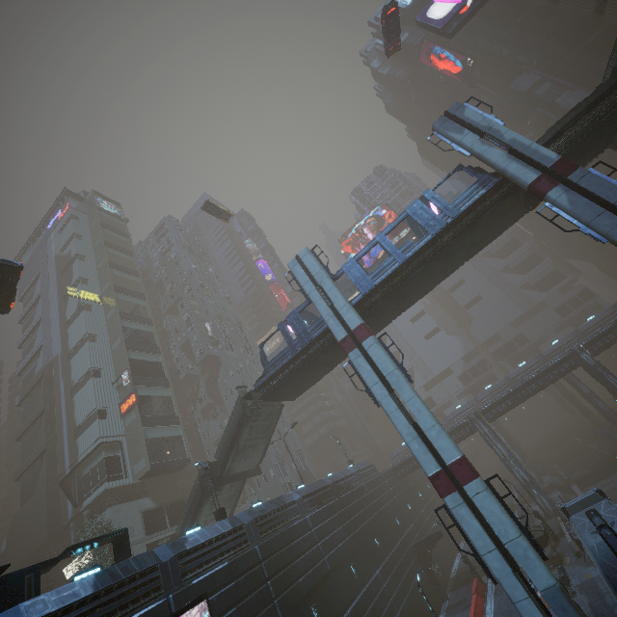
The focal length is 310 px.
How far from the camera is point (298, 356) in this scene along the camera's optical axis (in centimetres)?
2341

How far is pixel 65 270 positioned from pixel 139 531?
148ft

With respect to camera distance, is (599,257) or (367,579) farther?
(599,257)

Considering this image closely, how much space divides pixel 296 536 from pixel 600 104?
108ft

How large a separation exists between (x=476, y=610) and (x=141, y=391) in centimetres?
4102

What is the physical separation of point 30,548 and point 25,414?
20034 millimetres

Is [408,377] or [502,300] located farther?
[502,300]

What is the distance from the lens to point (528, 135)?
191 ft

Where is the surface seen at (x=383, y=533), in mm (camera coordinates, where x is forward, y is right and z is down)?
(30391, 7360, 22176)

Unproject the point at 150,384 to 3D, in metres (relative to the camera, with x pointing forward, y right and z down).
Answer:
(42.69, -21.81, 10.47)

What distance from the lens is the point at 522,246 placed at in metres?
75.9

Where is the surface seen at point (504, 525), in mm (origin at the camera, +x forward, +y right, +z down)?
(13961, 8878, 9838)

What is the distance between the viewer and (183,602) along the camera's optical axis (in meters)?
14.2

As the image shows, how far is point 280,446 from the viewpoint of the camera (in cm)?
5281

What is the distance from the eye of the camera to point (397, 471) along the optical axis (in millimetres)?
40844

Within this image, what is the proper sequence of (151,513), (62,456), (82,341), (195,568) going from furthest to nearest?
(82,341)
(62,456)
(151,513)
(195,568)

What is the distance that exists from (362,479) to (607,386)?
28.8 metres

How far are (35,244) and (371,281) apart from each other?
77.6 metres

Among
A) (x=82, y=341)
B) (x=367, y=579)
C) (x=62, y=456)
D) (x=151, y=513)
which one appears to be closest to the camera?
(x=367, y=579)

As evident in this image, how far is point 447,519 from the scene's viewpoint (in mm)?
41062

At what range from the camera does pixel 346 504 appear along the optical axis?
28.7 m

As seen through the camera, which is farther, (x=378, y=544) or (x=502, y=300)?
(x=502, y=300)

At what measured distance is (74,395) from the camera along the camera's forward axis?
41031 millimetres
